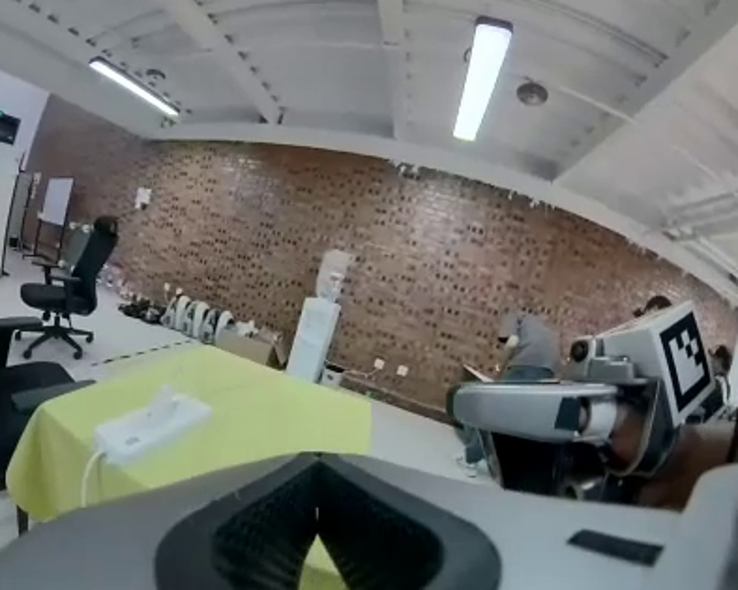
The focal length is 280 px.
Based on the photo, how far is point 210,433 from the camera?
0.446 meters

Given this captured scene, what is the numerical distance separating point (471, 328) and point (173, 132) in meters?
4.649

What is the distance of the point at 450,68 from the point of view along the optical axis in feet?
6.383

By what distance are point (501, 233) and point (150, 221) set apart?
14.351 ft

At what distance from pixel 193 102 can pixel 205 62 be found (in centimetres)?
104.2

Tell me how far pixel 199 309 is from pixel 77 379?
158.6 cm

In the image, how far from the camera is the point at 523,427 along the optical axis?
141 mm

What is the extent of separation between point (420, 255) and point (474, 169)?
1.083 meters

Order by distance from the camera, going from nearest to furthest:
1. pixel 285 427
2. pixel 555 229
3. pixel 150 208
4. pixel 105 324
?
pixel 285 427, pixel 105 324, pixel 555 229, pixel 150 208

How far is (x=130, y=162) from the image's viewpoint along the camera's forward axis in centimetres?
326.3

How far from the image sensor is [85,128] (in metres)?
3.417

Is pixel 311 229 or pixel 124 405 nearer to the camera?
pixel 124 405

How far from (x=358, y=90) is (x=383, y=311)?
2.241m

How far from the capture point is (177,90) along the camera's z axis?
267.2 cm

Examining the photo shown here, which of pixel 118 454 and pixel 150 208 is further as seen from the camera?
pixel 150 208

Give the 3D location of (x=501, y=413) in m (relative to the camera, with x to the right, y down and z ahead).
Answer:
(0.076, 0.064, 0.148)

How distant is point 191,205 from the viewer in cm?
313.3

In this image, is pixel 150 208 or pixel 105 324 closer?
pixel 105 324

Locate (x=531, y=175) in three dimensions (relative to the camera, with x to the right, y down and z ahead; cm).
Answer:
(172.9, -125.6, 279.2)

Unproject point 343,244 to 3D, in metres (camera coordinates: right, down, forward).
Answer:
(-0.257, -0.535, 2.955)

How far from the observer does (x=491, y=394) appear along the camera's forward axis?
6.03 inches

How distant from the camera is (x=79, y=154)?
11.175ft

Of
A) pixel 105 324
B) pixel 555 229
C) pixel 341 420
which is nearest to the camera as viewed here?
pixel 341 420
